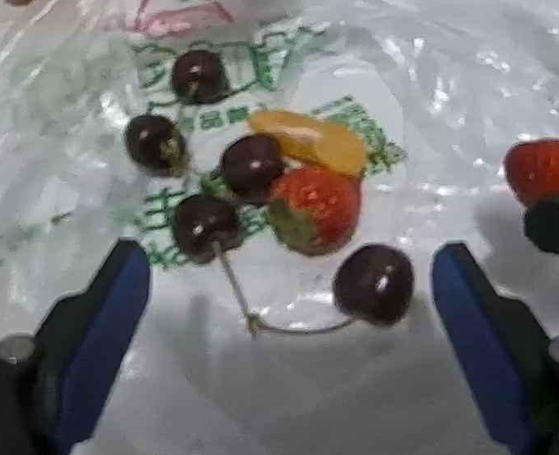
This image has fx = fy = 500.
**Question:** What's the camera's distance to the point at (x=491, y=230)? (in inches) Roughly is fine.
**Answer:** around 8 in

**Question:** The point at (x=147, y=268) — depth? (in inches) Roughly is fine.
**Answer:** around 5 in

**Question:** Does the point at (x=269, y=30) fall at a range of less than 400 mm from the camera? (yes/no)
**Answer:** yes

